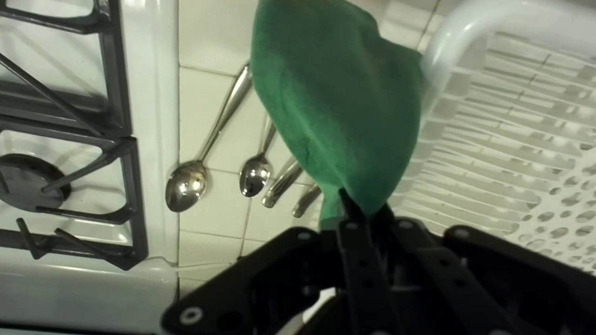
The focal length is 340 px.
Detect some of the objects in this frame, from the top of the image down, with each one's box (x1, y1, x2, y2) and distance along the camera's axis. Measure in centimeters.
white gas stove: [0, 0, 178, 334]; 31.6 cm
white plastic basket: [389, 0, 596, 272]; 34.7 cm
metal spoon: [165, 63, 252, 212]; 36.0 cm
silver cutlery handle: [197, 63, 252, 161]; 30.5 cm
silver cutlery handle: [260, 121, 276, 154]; 33.7 cm
metal spoon: [239, 122, 276, 197]; 35.5 cm
silver cutlery handle: [262, 160, 303, 208]; 39.3 cm
silver cutlery handle: [292, 184, 321, 218]; 39.4 cm

